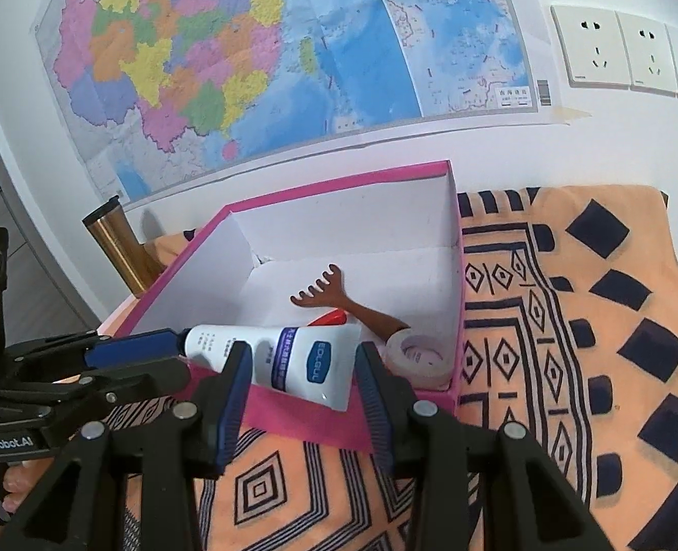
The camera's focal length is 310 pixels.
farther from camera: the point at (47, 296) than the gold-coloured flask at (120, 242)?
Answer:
Yes.
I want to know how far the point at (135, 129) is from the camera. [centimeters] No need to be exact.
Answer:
~44 cm.
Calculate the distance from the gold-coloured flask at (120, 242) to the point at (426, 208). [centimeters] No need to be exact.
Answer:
~52 cm.
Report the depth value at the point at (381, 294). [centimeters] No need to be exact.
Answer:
~33 cm.
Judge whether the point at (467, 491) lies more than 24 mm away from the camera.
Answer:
Yes.
